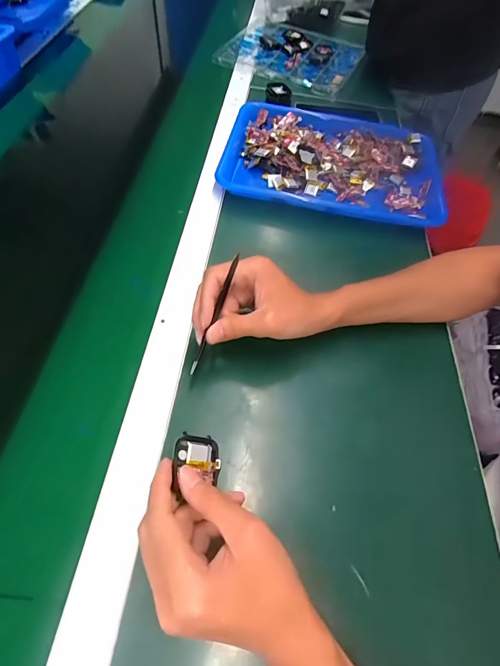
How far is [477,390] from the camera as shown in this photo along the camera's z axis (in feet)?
2.487

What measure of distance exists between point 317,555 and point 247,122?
2.045ft

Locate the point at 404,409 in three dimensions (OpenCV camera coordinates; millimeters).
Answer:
(155, 77, 361)

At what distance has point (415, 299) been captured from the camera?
0.398m

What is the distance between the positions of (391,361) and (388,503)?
0.458 ft

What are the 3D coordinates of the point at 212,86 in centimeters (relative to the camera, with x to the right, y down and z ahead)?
(-8.3, -55.6, 81.2)

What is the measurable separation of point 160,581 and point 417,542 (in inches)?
8.68

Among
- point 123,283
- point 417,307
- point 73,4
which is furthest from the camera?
point 123,283

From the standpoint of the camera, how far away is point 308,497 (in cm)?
32.4

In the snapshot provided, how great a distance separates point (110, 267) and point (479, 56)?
115.3 centimetres

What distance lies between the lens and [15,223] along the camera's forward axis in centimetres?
109.5

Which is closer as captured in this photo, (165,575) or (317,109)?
(165,575)

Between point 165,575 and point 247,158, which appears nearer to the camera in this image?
point 165,575

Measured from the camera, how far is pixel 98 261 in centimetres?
126.9

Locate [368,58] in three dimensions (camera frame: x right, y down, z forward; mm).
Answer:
(251, -582, 764)

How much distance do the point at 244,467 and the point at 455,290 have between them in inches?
11.77

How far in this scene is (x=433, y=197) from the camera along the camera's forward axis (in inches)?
21.21

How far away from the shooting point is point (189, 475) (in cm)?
26.4

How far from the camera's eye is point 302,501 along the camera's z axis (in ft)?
1.055

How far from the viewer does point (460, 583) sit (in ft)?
0.944

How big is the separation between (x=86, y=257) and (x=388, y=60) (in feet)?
3.393

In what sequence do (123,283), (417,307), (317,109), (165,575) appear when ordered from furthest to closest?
1. (123,283)
2. (317,109)
3. (417,307)
4. (165,575)
